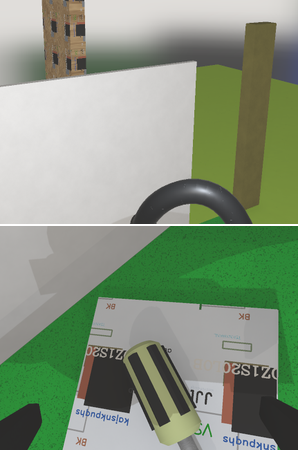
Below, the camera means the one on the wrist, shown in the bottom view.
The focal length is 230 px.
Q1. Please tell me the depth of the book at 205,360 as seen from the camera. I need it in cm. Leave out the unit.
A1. 14.3

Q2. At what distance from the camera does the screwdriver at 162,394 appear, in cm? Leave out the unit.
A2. 11.7

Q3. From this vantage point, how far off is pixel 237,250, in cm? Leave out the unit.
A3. 17.5

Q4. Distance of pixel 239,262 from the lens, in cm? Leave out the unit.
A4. 17.2

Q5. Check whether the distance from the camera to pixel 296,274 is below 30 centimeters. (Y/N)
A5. Y

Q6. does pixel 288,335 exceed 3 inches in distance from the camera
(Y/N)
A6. Y

